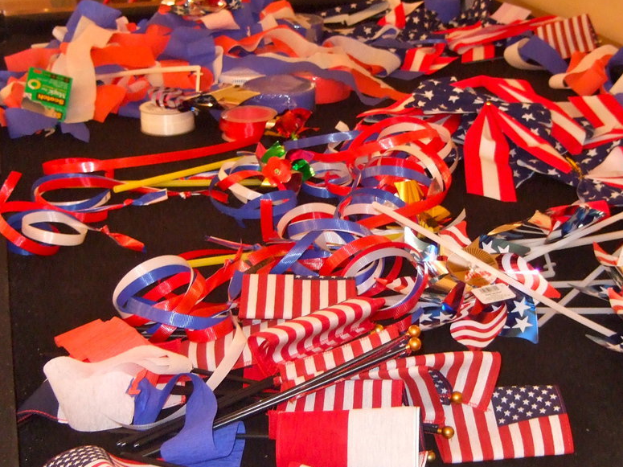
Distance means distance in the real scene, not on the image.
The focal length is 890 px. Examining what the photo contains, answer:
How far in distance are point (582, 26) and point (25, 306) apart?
1328 mm

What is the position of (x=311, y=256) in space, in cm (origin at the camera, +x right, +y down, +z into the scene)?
(0, 3, 117)

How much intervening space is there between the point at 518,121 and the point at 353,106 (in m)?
0.42

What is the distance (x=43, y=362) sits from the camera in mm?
985

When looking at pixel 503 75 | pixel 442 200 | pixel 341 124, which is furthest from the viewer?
pixel 503 75

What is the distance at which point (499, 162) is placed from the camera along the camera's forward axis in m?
1.39

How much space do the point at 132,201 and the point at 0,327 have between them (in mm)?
420

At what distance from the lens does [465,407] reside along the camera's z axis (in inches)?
34.2

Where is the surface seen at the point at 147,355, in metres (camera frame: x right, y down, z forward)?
(-0.17, 0.13, 0.93)

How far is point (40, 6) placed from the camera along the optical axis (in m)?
5.83

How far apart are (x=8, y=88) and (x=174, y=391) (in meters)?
0.99

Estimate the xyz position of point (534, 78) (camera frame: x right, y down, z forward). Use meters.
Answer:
(0.47, -0.33, 1.85)

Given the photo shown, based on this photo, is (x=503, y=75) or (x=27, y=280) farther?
(x=503, y=75)

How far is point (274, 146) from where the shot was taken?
145 centimetres

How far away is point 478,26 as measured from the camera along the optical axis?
83.3 inches

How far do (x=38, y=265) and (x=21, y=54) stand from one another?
0.86 m

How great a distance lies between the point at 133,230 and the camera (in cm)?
129

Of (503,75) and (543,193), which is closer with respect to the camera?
(543,193)

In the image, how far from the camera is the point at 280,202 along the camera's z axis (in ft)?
4.29

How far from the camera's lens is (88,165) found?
146 cm

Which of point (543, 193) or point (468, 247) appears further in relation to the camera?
point (543, 193)

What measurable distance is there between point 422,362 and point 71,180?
75 cm

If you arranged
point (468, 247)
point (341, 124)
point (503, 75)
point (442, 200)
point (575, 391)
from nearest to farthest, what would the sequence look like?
point (575, 391), point (468, 247), point (442, 200), point (341, 124), point (503, 75)
